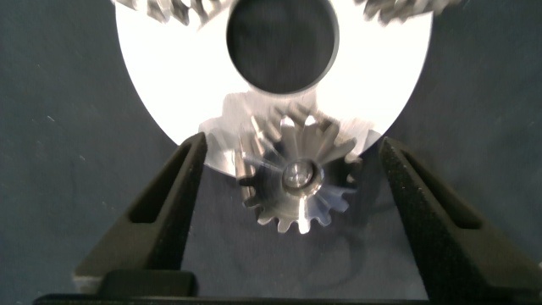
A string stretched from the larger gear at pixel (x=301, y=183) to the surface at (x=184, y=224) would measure 5 centimetres.
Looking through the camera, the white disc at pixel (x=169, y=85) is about 12 centimetres away.
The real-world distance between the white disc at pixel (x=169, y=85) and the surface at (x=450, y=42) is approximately 14 centimetres.
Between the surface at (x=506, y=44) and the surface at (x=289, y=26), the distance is 12 centimetres.
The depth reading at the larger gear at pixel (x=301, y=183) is 11 centimetres.
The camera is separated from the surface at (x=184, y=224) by 9 centimetres.
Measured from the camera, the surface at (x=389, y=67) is 13 centimetres away.
